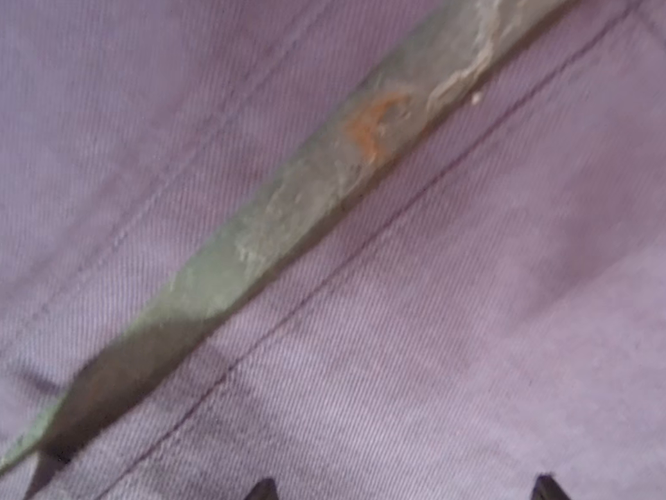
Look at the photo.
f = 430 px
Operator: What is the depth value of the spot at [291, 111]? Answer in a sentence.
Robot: The range from the camera to the spot at [291, 111] is 116 millimetres.
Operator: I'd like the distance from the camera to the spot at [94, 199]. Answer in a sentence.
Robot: In this image, the depth of the spot at [94, 199] is roughly 132 millimetres.
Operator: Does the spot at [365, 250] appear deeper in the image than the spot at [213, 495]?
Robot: No.
